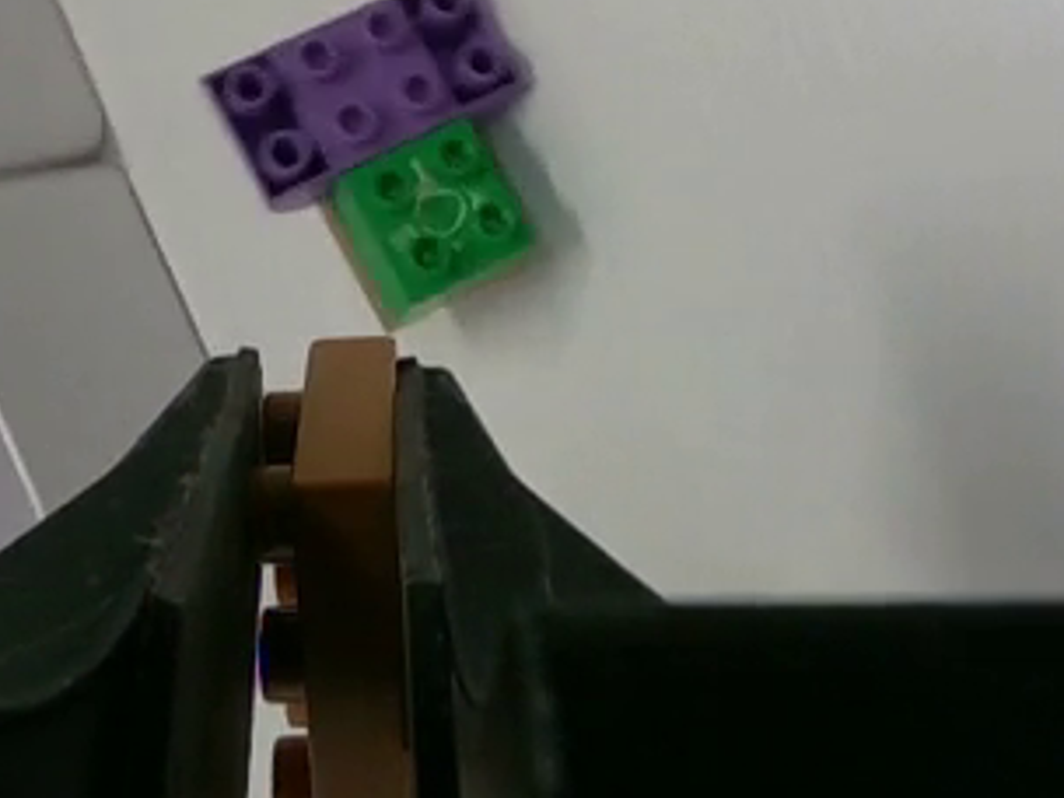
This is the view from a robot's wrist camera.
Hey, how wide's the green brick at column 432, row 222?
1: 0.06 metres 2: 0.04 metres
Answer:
2
